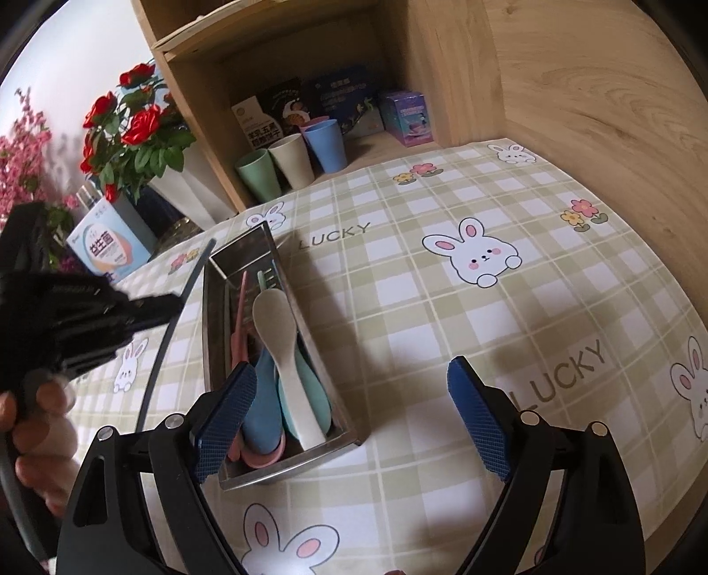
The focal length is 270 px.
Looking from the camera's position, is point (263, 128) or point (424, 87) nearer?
point (424, 87)

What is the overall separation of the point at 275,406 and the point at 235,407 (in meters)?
0.093

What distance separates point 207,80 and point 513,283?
0.642m

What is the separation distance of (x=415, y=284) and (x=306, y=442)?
0.159 m

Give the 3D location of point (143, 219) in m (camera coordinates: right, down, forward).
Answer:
(-0.602, -0.218, 0.615)

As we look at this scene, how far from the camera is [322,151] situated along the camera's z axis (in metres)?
0.492

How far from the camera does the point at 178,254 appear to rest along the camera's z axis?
1.547 feet

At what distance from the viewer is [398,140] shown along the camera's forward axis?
56.2 centimetres

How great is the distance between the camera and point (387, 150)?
0.536 meters

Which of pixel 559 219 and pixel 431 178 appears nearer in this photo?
pixel 559 219

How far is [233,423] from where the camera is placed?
87 mm

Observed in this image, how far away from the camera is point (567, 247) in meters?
0.207

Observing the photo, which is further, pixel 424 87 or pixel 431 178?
pixel 424 87

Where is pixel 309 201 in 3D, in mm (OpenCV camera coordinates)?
(-62, -148, 418)

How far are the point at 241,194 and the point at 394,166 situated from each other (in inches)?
11.10

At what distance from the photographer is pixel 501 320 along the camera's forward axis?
0.619 feet

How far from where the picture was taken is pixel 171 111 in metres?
0.347
